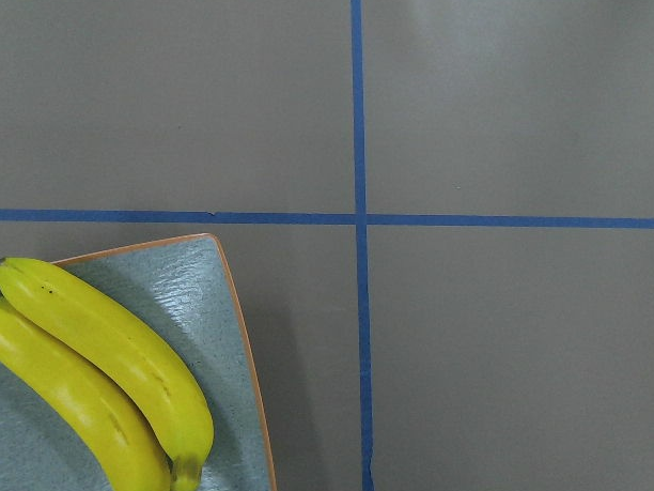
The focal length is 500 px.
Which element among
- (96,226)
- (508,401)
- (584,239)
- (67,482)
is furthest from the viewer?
(584,239)

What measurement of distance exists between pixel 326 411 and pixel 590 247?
0.992 feet

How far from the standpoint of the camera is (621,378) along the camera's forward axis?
1.562 feet

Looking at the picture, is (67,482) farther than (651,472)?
No

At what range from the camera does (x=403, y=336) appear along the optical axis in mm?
452

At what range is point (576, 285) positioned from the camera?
1.586 ft

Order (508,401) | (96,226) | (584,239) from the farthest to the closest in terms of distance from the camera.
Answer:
(584,239), (508,401), (96,226)

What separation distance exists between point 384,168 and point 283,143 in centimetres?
9.8

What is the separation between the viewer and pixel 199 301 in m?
0.377

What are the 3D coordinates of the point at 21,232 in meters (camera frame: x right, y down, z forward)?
(-0.259, -0.011, 0.419)

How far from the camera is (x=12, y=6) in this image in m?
0.445

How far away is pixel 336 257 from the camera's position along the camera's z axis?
45.4 centimetres

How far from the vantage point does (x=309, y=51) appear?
47.9cm

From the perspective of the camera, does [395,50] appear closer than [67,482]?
No

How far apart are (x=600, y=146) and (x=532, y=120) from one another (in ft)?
0.250

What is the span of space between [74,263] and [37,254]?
3.10 inches

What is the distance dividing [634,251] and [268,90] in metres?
0.395

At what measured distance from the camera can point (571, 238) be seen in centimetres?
49.0

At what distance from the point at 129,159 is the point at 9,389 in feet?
0.677

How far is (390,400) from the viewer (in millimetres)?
442

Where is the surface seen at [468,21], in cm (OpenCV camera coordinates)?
(14.5, -22.9, 50.8)

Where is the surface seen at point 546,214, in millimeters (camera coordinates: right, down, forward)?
(216, -31, 490)

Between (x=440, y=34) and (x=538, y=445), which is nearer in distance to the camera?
(x=538, y=445)
